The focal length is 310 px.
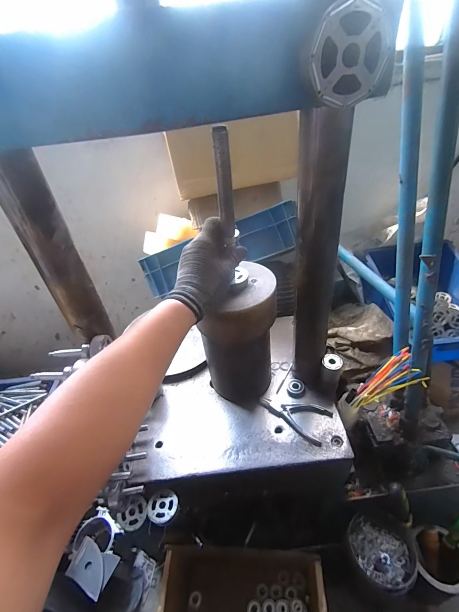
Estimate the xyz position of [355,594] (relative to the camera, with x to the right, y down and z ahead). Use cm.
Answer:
(28.3, 65.1, 69.1)

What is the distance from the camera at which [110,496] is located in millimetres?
466

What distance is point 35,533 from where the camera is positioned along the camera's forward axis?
0.22 meters

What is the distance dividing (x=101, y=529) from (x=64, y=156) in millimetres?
1001

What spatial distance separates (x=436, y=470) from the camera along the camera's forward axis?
0.65 metres

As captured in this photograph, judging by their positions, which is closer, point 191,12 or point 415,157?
point 191,12

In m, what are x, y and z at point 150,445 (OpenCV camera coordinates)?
(-0.147, 0.260, 0.571)

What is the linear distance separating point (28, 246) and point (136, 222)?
638 mm

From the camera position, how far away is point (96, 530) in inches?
30.19

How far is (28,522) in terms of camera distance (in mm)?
217

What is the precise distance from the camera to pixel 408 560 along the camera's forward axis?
1.982 ft

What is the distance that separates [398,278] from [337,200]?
8.76 inches

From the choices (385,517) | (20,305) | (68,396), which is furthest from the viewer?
(20,305)

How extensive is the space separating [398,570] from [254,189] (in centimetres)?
88.8

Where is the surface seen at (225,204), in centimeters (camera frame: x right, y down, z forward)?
(-0.6, -14.2, 42.9)

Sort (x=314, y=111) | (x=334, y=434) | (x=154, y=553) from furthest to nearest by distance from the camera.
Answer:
(x=154, y=553) → (x=334, y=434) → (x=314, y=111)

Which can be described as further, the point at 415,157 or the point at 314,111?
the point at 415,157

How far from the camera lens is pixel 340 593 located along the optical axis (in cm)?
69.2

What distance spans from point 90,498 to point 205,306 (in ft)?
0.79

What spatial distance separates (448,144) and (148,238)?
788 millimetres

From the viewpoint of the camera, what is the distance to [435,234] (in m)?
0.44

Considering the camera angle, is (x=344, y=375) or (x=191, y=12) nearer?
(x=191, y=12)

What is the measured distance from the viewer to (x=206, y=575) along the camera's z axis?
0.71 metres
